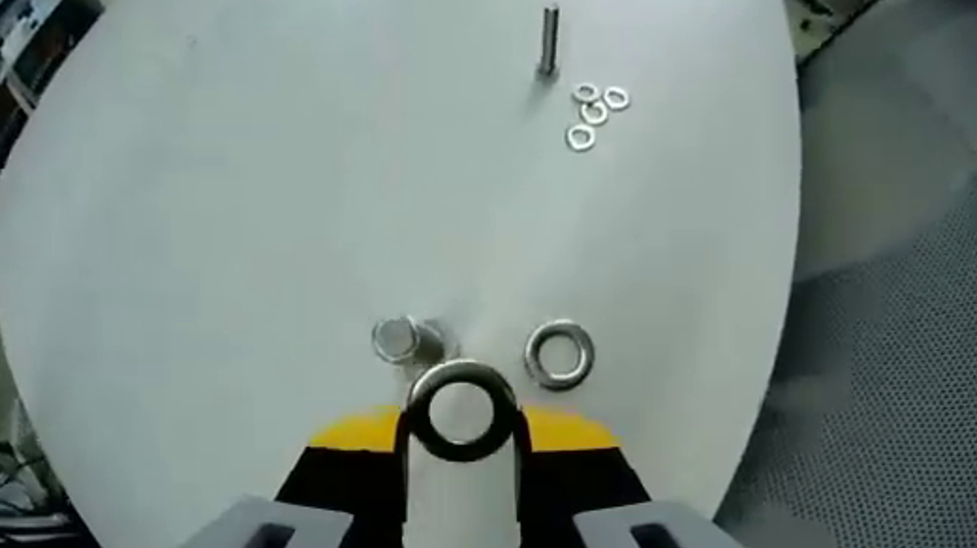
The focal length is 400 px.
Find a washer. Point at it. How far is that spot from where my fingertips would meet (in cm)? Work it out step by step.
Where the fingertips would meet: pixel (447, 388), depth ≈ 12.4 cm
Washer: pixel (562, 327), depth ≈ 19.6 cm
Forward = object depth - fingertip depth = 19.6 - 12.4 = 7.2 cm
Right of the fingertips ≈ 5.8 cm
Down from the fingertips ≈ -0.3 cm
Straight-line distance = √(forward² + right² + down²) = √(7.2² + 5.8² + (-0.3)²) = 9.3 cm
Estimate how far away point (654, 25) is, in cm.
26.5
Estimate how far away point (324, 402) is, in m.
0.197
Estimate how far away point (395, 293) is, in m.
0.214
